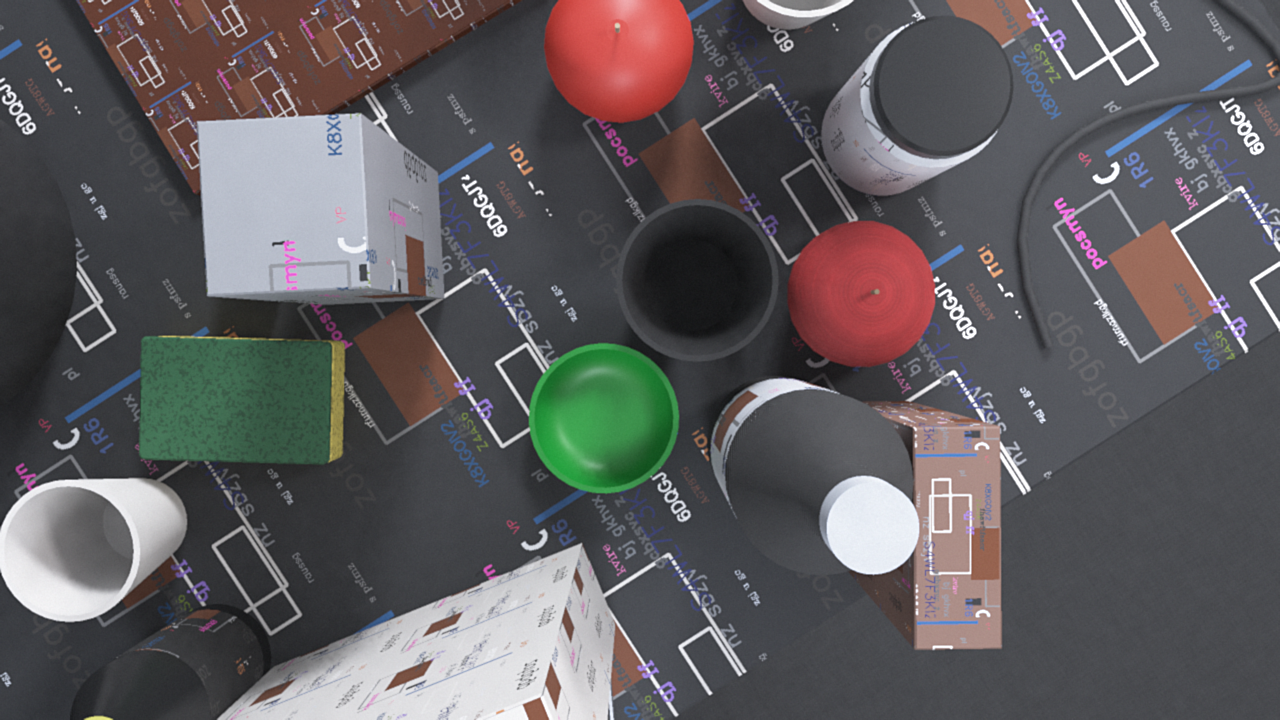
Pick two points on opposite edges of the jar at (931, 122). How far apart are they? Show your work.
True size ≈ 6.5 cm
Edge pixels: (868, 58), (967, 158)
Size in pixels = sqrt((967 - 868)^2 + (158 - 58)^2) = 141 px
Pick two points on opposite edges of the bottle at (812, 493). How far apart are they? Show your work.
True size ≈ 7.9 cm
Edge pixels: (810, 384), (814, 574)
Size in pixels = sqrt((814 - 810)^2 + (574 - 384)^2) = 190 px
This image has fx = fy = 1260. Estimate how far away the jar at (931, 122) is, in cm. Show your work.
Depth = focal length * true size / size in pixels = 1260 * 6.5 / 141 = 58.1 cm
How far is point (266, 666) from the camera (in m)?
0.706
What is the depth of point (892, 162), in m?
0.592
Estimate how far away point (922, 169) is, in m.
0.587
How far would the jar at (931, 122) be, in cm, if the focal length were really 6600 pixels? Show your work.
Depth = focal length * true size / size in pixels = 6600 * 6.5 / 141 = 304.3 cm
